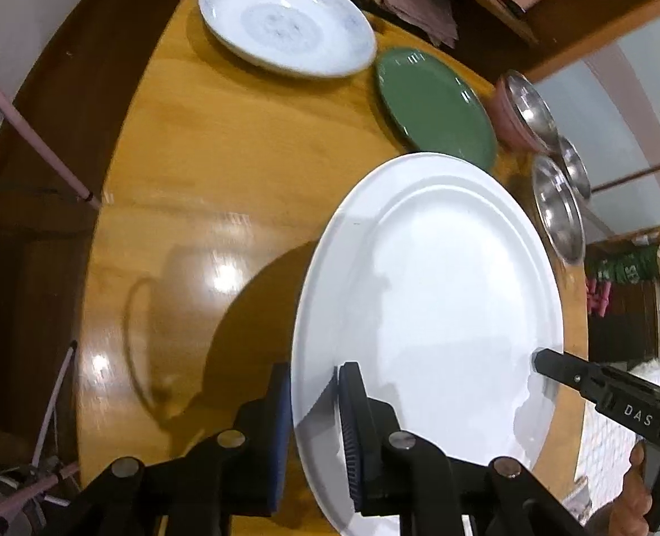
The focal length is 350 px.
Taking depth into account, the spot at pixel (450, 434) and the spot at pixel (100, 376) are 21.5 cm apart.
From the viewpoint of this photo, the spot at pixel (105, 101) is 79.3 cm away.
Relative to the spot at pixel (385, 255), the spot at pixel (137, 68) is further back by 69.5 cm.
